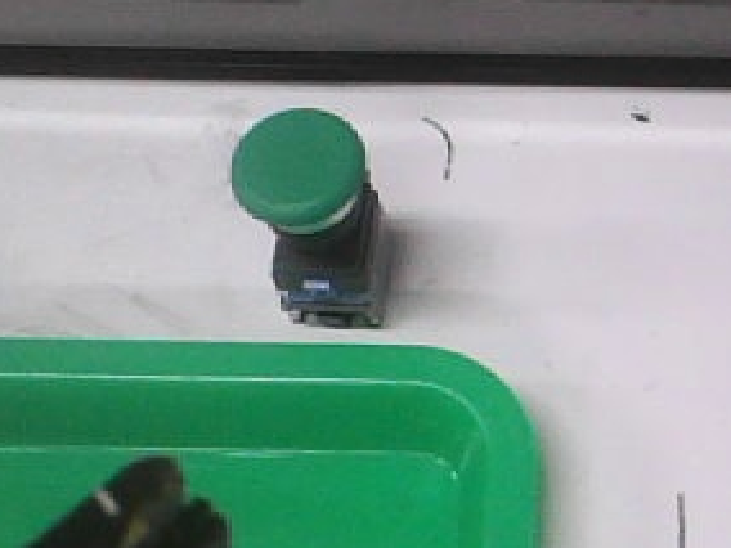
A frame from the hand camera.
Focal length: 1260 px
gripper aperture needed for the green button in m?
Answer:
0.036m
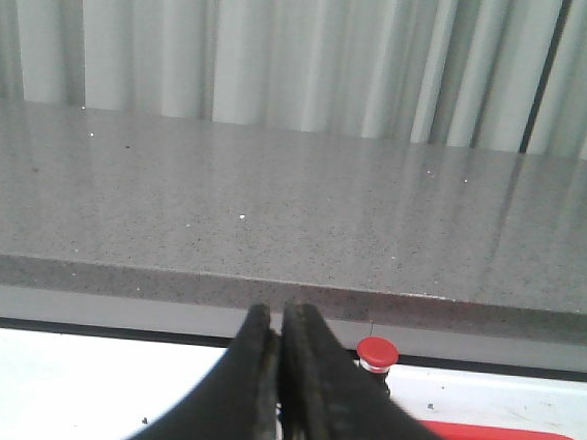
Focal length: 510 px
gripper aperture needed for the red button in m?
Answer:
0.038m
